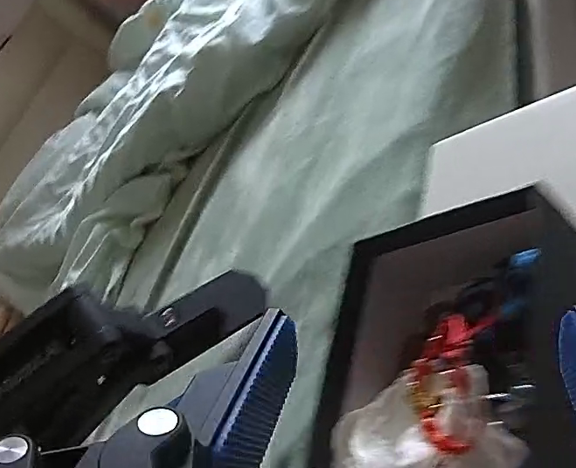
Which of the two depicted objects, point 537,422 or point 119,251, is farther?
point 119,251

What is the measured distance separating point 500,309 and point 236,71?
601 mm

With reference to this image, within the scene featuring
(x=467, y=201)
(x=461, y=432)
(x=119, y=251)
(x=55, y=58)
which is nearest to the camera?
(x=461, y=432)

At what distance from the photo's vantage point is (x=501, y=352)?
0.648ft

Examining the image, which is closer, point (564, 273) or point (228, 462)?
point (228, 462)

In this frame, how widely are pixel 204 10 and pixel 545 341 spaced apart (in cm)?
117.5

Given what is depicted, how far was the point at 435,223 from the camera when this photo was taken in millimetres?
229

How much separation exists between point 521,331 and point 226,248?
1.288 ft

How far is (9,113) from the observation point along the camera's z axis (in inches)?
83.76

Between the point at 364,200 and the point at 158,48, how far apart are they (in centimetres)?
101.0

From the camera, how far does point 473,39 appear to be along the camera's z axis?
1.489ft

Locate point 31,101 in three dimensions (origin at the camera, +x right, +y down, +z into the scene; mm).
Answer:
(-1192, -545, 2185)

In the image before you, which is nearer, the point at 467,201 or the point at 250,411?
the point at 250,411

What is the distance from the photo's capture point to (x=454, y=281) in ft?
0.835

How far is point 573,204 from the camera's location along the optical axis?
0.236 metres

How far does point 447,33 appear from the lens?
45.0 cm

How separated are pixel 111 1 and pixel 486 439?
2.468m

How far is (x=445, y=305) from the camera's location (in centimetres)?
25.4

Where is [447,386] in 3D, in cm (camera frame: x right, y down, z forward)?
(6.0, 6.1, 20.1)

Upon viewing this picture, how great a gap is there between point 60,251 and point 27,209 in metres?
0.282

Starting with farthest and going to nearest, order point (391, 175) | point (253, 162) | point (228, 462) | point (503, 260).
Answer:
1. point (253, 162)
2. point (391, 175)
3. point (503, 260)
4. point (228, 462)

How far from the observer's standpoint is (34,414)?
0.426ft

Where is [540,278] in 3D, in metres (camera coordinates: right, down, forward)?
(0.085, 0.016, 0.169)
